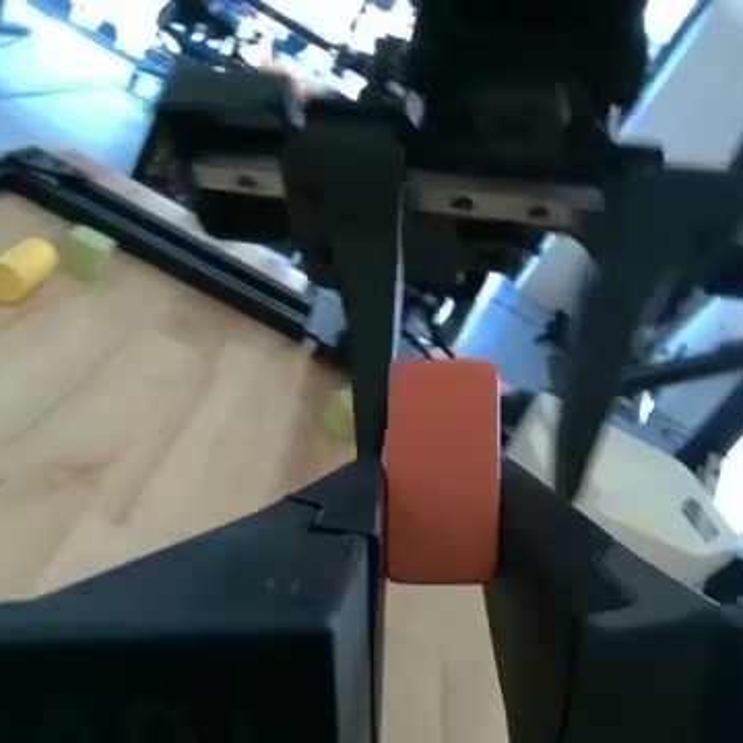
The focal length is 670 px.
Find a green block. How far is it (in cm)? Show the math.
Pixel: (89, 250)
Opposite edges: (74, 276), (96, 231)
Size in pixels = sqrt((96 - 74)^2 + (276 - 231)^2) = 50 px
True size: about 4.1 cm
Distance = focal length * true size / size in pixels = 670 * 4.1 / 50 = 54.9 cm
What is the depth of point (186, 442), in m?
0.44
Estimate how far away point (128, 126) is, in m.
3.81
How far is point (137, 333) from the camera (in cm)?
51.7
